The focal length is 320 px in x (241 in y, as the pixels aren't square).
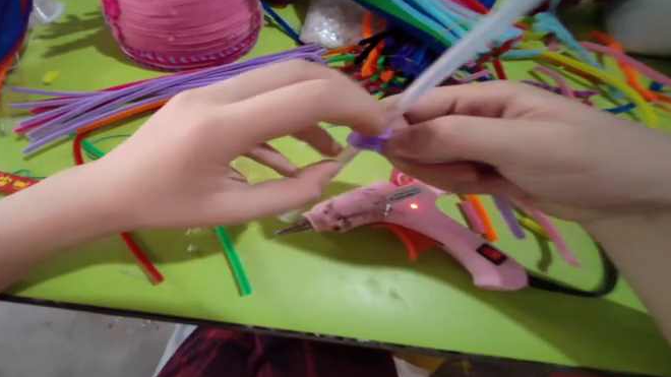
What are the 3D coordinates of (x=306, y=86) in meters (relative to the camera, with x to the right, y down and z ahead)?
(-0.009, -0.044, 0.103)

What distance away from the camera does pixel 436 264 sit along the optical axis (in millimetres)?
250

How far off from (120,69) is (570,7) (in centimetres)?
49.7

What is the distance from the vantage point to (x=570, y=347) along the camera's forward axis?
247 millimetres

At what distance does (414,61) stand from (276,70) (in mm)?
219

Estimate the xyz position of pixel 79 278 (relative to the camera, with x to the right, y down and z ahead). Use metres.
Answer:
(-0.167, 0.082, 0.177)

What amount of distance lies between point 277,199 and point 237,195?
1.7 cm

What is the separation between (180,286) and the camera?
0.630 ft

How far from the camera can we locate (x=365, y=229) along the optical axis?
24.5 cm

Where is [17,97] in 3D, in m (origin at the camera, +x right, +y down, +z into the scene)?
(-0.307, -0.118, 0.229)

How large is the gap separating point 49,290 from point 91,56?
12.34 inches

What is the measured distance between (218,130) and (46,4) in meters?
0.46

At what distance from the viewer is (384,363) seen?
370mm

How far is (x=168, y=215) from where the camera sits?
0.392 feet

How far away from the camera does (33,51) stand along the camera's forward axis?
261 mm

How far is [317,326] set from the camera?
8.28 inches

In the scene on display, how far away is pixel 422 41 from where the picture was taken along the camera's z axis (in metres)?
0.32
